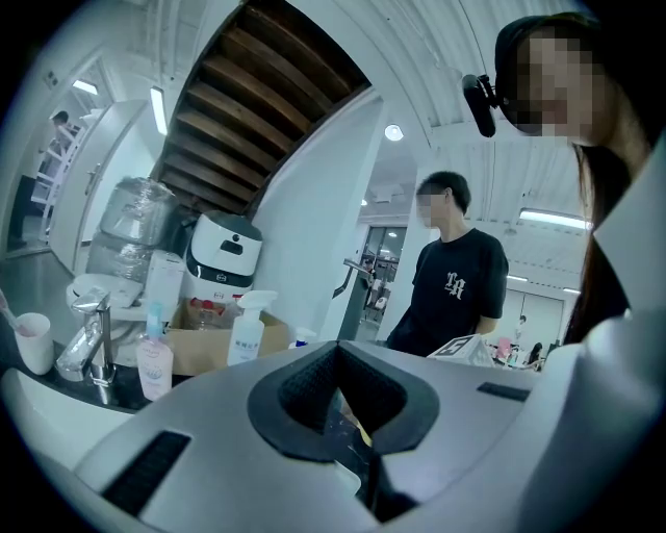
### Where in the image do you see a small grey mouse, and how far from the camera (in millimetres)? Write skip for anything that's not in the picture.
skip

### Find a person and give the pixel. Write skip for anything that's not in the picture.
(454, 281)

